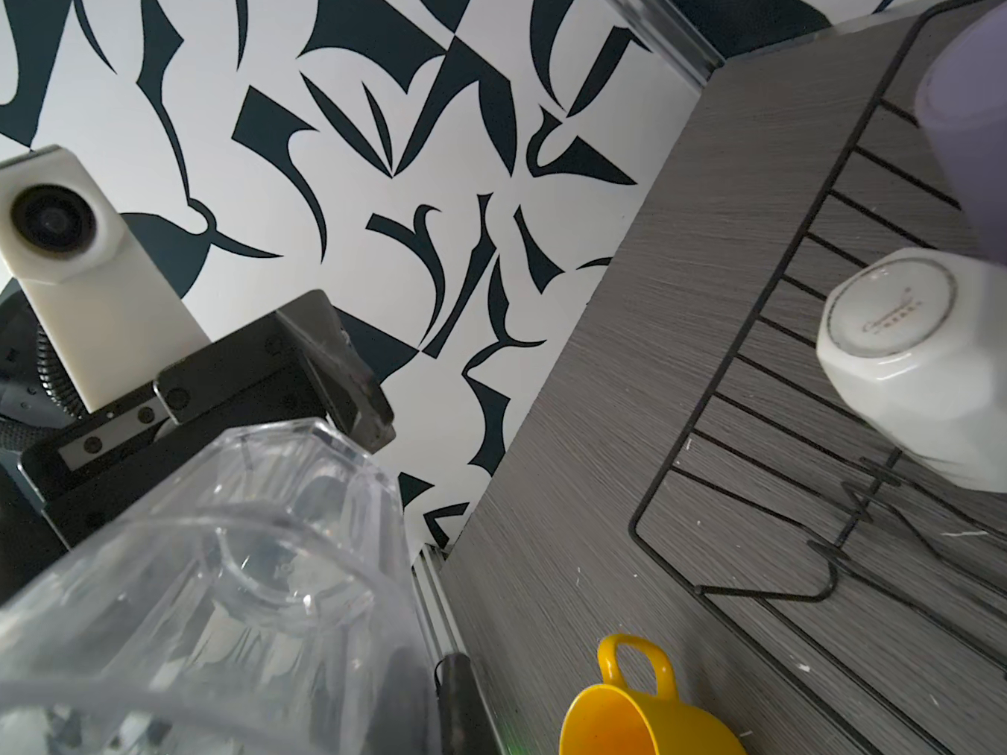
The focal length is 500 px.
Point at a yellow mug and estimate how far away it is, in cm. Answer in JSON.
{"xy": [630, 735], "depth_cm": 33.6}
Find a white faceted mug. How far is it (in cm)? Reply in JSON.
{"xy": [947, 351], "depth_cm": 19.3}
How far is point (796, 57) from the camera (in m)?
0.50
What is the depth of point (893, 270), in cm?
21.4
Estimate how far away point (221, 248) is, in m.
0.56
